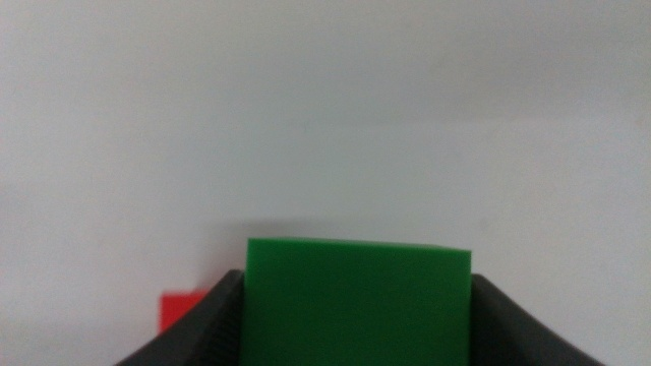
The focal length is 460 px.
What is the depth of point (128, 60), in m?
0.34
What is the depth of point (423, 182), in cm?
30.4
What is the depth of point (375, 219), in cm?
30.0
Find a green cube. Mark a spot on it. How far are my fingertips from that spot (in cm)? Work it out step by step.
Where the fingertips would meet: at (347, 309), depth ≈ 11.9 cm
Green cube: at (356, 303), depth ≈ 10.4 cm
Ahead = object depth − fingertip depth = 10.4 − 11.9 = -1.5 cm
Right of the fingertips ≈ 0.1 cm
Down from the fingertips ≈ -0.5 cm
Straight-line distance = √(ahead² + right² + down²) = √((-1.5)² + 0.1² + (-0.5)²) = 1.6 cm
